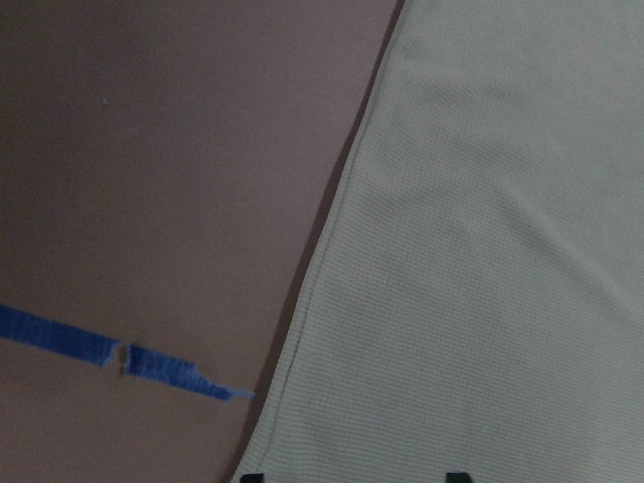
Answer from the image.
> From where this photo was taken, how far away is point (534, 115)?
9.5 inches
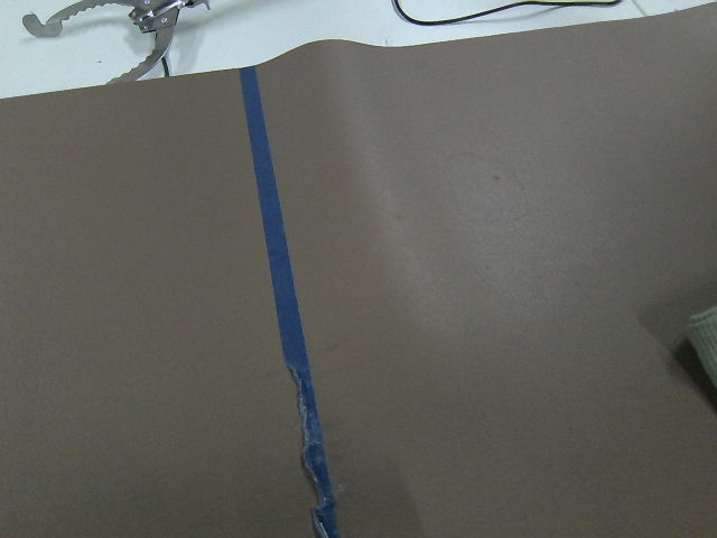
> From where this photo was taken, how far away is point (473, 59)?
13.0 inches
